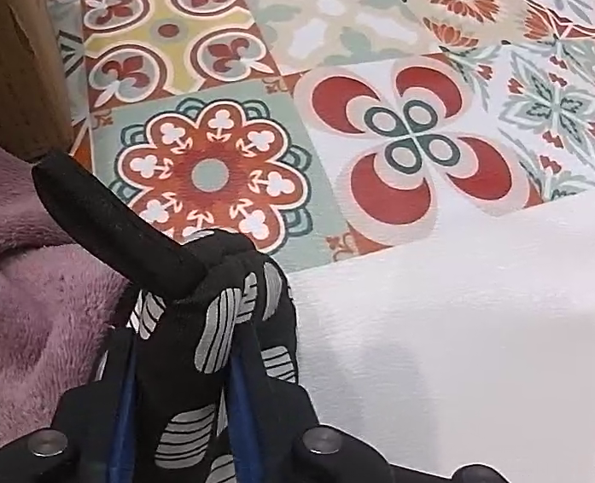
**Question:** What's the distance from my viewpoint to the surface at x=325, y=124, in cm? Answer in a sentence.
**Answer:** Seen from the camera, the surface at x=325, y=124 lies at a depth of 22.9 cm.

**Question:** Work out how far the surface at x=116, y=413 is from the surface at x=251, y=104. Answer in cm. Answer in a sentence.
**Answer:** Measured in 3D, the distance from the surface at x=116, y=413 to the surface at x=251, y=104 is 17.2 cm.

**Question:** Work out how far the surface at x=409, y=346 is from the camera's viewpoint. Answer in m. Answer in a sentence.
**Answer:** The surface at x=409, y=346 lies at roughly 0.181 m from the camera.

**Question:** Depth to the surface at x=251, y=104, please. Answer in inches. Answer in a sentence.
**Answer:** The camera sees the surface at x=251, y=104 at a depth of 9.1 in.

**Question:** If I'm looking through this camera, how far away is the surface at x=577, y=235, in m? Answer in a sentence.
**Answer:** Relative to the camera, the surface at x=577, y=235 sits at a depth of 0.211 m.

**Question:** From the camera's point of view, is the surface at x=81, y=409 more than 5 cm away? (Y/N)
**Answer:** Y

